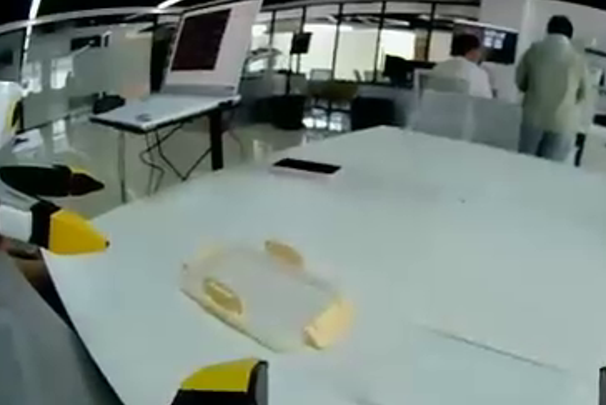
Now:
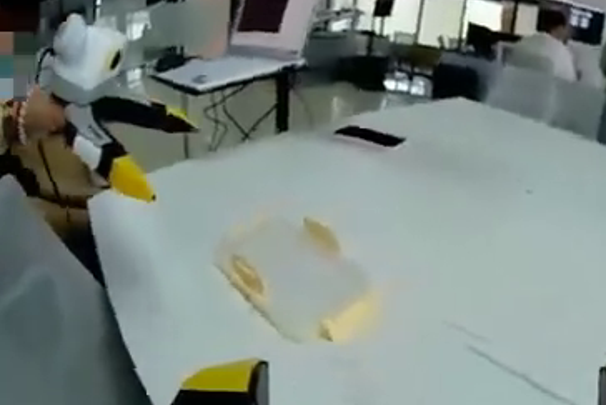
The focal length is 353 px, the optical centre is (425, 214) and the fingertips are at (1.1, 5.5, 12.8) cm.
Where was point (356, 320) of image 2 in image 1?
[336, 326]
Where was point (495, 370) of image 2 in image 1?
[476, 351]
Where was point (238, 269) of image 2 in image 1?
[212, 291]
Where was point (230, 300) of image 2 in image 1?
[205, 322]
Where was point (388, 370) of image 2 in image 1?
[376, 365]
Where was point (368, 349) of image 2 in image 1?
[354, 350]
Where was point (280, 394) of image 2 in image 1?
[277, 400]
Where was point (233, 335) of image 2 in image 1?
[215, 352]
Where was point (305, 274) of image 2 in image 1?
[279, 289]
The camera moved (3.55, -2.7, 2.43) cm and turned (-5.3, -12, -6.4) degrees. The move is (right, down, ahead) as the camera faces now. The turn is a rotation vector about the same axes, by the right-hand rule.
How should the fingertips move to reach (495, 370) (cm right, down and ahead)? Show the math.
Same point in image 1: (476, 351)
Lens distortion: too large to triangulate
Estimated depth ≈ 27.0 cm
Right of the camera ≈ 5.8 cm
Down from the camera ≈ 13.1 cm
Offset = (right, down, depth) - fingertips = (5.8, 13.1, 27.0) - (1.1, 5.5, 12.8) = (4.7, 7.6, 14.2) cm
Would closing now pinch that exact spot? no
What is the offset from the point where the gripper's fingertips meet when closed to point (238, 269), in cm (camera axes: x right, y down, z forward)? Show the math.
Same point in image 1: (212, 291)
Lens distortion: too large to triangulate
Estimated depth ≈ 29.9 cm
Right of the camera ≈ -17.8 cm
Down from the camera ≈ 5.2 cm
Offset = (right, down, depth) - fingertips = (-17.8, 5.2, 29.9) - (1.1, 5.5, 12.8) = (-18.9, -0.3, 17.1) cm
Would closing now pinch that exact spot? no
